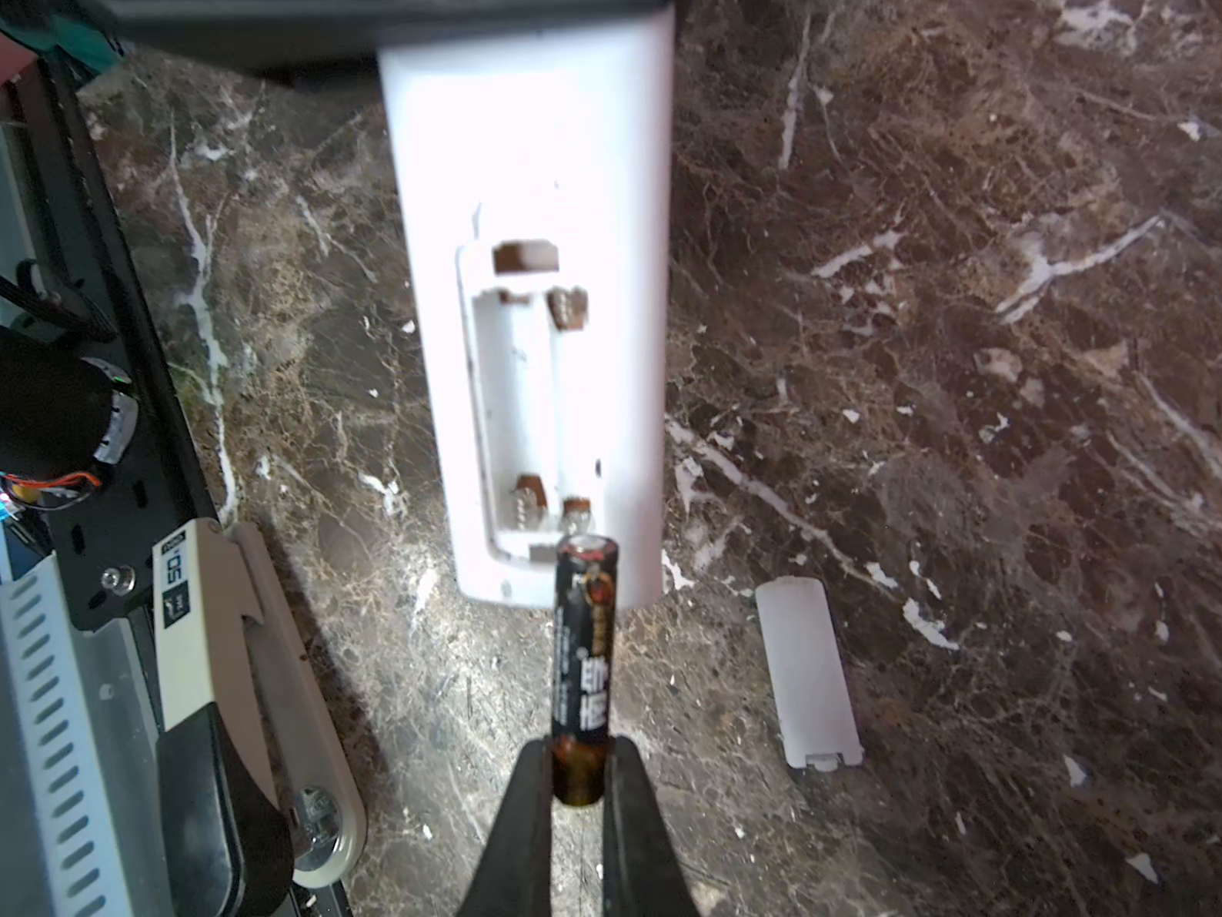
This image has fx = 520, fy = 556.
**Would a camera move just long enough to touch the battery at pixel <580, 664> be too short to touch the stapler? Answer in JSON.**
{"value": "yes"}

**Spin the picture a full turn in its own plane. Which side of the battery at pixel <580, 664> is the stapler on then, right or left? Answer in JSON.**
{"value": "left"}

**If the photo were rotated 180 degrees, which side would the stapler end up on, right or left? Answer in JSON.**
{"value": "right"}

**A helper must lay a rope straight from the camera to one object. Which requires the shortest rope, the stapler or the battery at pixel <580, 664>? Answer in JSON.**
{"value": "the battery"}

